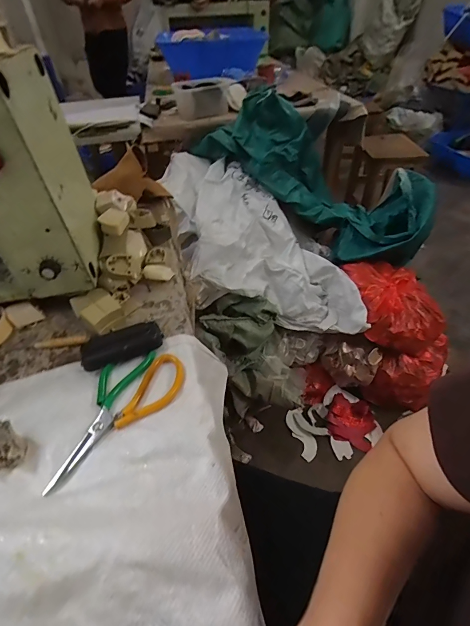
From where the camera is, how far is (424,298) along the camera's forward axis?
111.9 cm

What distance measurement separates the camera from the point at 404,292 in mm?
1094

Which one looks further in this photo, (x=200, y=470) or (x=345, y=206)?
(x=345, y=206)

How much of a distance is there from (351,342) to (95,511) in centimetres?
92.4

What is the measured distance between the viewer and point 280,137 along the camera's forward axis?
1111 millimetres

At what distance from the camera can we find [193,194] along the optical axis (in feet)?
3.463

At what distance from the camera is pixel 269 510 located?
458 millimetres

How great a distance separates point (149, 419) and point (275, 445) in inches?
31.51

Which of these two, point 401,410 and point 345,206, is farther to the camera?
point 345,206

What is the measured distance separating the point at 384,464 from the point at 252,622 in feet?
0.540

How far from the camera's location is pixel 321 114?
4.024ft

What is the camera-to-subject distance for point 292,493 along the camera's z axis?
49.2 centimetres

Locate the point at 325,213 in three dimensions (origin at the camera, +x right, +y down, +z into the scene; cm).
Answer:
(33.0, -36.4, 123.5)

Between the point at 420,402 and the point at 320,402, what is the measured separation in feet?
1.022

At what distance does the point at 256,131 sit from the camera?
1.108 metres

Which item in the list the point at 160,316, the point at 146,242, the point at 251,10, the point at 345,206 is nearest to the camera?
the point at 160,316

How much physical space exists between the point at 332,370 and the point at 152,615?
94.4 cm

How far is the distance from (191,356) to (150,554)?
227 mm

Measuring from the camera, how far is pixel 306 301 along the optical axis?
40.74 inches

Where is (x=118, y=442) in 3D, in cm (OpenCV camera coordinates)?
(-13.1, 14.6, 38.0)

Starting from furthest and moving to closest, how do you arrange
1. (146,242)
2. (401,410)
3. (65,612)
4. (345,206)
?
(345,206) > (401,410) > (146,242) > (65,612)

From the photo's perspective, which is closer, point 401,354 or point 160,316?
point 160,316

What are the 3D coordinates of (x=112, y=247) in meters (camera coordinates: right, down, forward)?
(-0.207, -0.110, 0.569)
